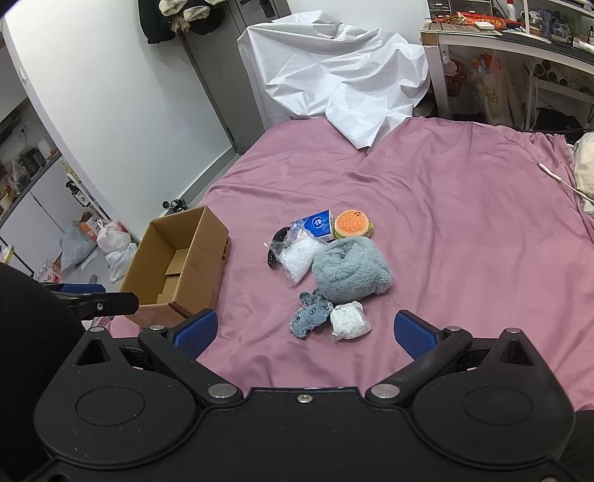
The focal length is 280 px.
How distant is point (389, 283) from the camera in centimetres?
33.2

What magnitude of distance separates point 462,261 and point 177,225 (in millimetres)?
516

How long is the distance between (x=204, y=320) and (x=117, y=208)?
1.556 m

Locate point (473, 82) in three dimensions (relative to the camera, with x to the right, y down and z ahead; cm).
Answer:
(60.3, -57.6, 72.6)

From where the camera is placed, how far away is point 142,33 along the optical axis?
102.7 cm

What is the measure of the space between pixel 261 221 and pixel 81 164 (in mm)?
1223

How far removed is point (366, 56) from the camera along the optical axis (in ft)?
2.547

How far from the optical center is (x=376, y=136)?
0.591 m

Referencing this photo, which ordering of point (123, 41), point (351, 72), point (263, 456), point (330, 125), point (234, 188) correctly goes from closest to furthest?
1. point (263, 456)
2. point (234, 188)
3. point (330, 125)
4. point (351, 72)
5. point (123, 41)

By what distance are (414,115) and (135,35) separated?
1539 millimetres

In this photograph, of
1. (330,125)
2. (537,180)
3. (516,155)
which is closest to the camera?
(537,180)

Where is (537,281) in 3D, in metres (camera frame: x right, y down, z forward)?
(0.324, 0.051, 0.280)

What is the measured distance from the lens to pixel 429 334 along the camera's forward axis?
3.84 inches

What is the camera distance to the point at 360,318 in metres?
0.312

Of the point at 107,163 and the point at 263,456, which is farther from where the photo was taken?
the point at 107,163

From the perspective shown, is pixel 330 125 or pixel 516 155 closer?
pixel 516 155

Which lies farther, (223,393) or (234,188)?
(234,188)

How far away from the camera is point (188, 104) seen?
1491 mm

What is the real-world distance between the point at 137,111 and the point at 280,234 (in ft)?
4.574

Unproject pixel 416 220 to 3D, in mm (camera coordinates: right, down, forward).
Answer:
(179, -39, 416)

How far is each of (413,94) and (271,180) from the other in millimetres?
498

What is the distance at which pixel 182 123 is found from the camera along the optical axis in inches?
58.98

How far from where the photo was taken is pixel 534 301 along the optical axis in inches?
10.45
